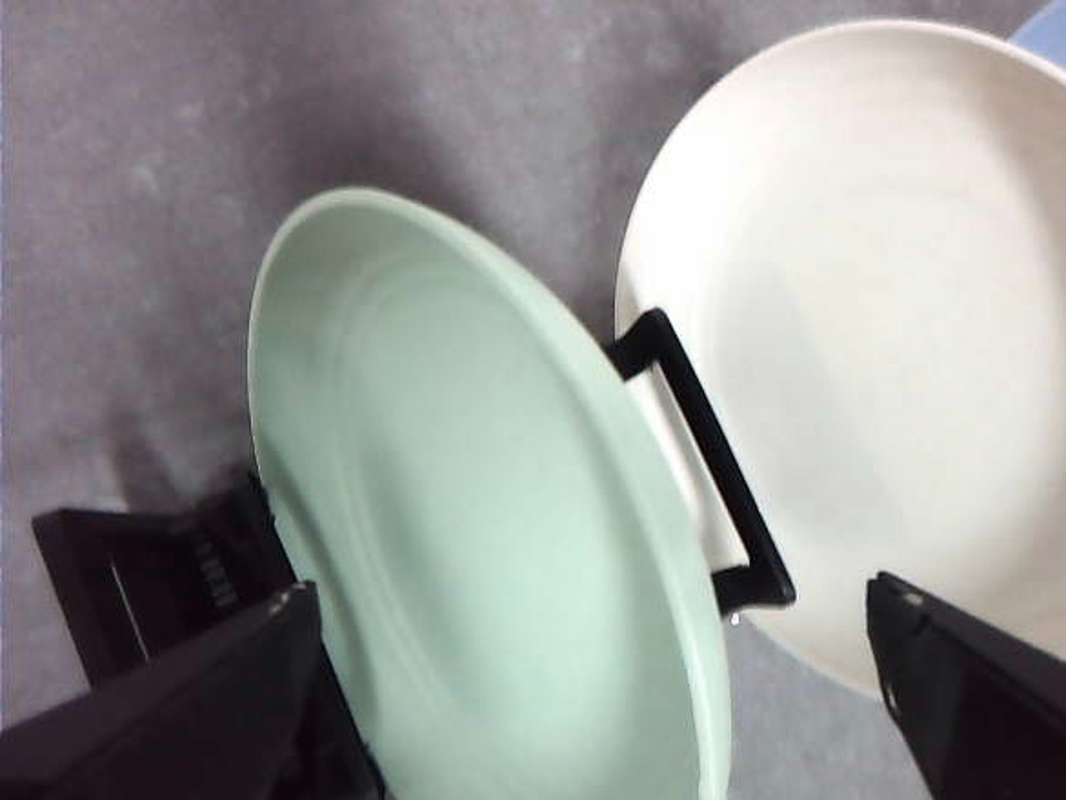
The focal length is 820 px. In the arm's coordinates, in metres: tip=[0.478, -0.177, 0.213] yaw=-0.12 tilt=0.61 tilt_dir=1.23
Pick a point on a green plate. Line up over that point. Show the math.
Green plate: at (475, 566)
Spot straight below the gripper: (544, 616)
Offset right in the picture ≈ -0.019 m
Offset up in the picture ≈ 0.015 m
Picture right, in the arm's axes = (cos(yaw), sin(yaw)) = (cos(-0.12), sin(-0.12)) = (0.993, -0.120)
Picture up, in the arm's axes = (-sin(yaw), cos(yaw)) = (0.120, 0.993)
Move = offset right · picture right + offset up · picture up = -0.019 · (0.993, -0.120) + 0.015 · (0.120, 0.993) = (-0.017, 0.017) m
Goal = tip + move = (0.478, -0.177) + (-0.017, 0.017) = (0.461, -0.160) m
Distance to move = √((-0.017)² + 0.017²) = 0.024 m
Lined up already (within 0.02 m)? 0.024 ≥ 0.02, so no
